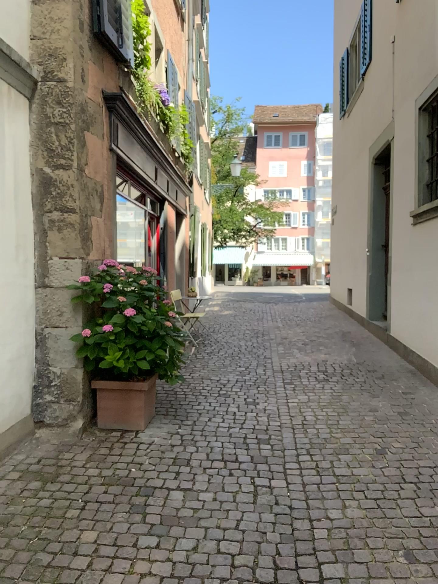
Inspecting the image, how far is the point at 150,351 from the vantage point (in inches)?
151

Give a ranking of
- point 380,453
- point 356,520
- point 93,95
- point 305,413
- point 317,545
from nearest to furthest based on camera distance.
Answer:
point 317,545 < point 356,520 < point 380,453 < point 93,95 < point 305,413

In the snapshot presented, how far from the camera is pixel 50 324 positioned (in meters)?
3.65

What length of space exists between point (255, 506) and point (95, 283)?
6.41ft

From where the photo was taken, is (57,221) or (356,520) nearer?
(356,520)

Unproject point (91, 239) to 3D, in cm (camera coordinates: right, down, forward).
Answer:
(-101, -40, 386)

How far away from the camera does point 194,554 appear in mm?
2334

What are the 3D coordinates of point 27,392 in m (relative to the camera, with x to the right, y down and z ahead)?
(-1.41, 0.75, 3.60)

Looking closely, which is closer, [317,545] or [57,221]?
[317,545]

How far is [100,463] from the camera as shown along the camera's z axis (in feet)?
10.6

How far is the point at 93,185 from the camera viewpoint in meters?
3.92

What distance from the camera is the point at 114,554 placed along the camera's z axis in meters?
2.32

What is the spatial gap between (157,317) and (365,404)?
204 cm

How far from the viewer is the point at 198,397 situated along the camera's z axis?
468 cm

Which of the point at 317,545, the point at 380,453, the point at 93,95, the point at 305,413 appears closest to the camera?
the point at 317,545

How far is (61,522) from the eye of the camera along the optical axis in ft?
8.43

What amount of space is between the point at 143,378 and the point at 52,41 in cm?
261

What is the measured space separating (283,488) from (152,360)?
4.90 ft

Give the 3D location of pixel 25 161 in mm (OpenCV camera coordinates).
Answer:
(-1379, -908, 3469)

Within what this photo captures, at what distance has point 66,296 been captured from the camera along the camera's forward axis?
12.0 feet

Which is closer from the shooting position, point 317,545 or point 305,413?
point 317,545

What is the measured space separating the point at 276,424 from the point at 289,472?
84cm

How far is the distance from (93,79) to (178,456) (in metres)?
2.98
